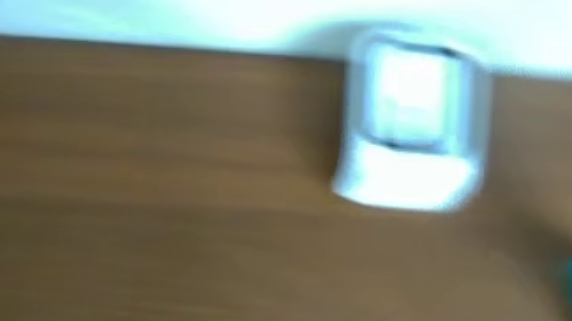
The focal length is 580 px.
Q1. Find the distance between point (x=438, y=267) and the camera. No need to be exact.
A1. about 49 cm

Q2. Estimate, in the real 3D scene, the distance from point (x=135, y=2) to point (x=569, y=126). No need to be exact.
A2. about 41 cm

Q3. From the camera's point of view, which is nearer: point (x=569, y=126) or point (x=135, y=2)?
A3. point (x=135, y=2)

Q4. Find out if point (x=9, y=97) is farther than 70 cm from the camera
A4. no

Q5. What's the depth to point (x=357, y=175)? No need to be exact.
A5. about 46 cm

